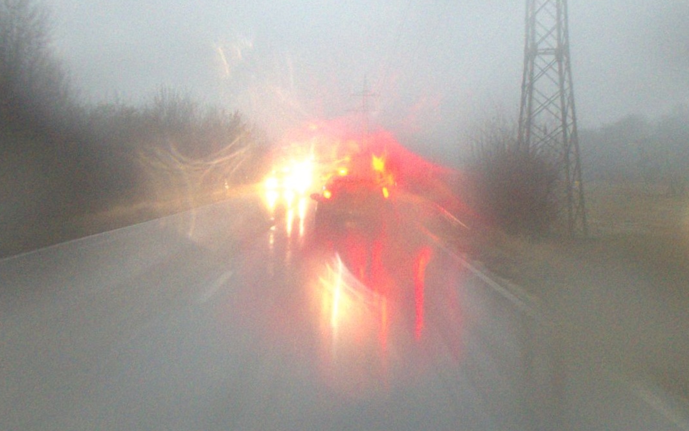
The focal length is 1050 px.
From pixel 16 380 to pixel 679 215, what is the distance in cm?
534

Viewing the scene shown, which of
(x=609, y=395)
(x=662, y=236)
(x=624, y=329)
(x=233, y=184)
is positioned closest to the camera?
(x=609, y=395)

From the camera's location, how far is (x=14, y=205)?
31753mm

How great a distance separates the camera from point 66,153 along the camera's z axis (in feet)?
124

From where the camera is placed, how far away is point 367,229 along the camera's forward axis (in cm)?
1962

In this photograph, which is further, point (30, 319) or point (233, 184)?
point (233, 184)

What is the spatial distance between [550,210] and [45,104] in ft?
57.2

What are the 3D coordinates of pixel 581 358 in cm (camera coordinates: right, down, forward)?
(209, 119, 920)

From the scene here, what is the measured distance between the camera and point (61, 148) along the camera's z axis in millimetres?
37645

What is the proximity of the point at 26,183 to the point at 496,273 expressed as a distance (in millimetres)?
20885

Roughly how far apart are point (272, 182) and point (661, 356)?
6615 centimetres

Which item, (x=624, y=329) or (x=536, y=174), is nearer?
(x=624, y=329)

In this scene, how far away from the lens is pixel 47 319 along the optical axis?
10.9m

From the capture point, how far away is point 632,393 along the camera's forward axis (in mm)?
7391

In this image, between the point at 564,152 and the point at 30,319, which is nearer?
the point at 30,319

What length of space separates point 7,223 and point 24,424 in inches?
984

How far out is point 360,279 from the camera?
64.4 feet

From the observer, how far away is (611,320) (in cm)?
1108

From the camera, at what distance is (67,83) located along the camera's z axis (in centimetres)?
3686

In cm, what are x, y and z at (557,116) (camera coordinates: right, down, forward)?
(589, -261, 2873)

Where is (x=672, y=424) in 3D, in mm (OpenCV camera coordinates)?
(2093, 1266, 6680)

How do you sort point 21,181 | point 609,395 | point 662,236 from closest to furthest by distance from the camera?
point 609,395 < point 662,236 < point 21,181

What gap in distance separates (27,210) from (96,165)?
13.3 meters
